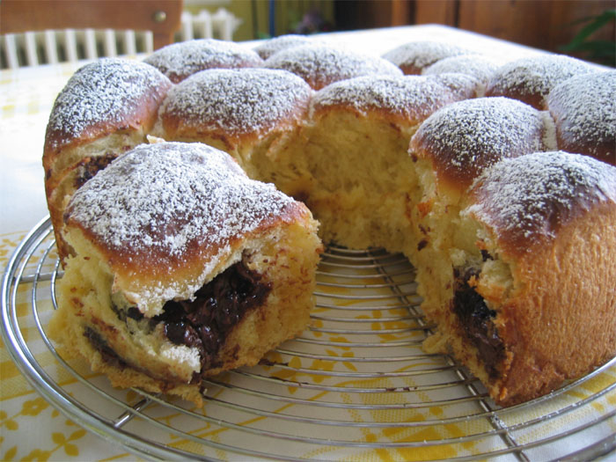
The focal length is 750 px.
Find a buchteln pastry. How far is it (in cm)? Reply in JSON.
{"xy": [181, 269], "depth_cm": 19.9}
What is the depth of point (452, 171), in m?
0.228
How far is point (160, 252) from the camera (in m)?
0.200
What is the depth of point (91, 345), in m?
0.211
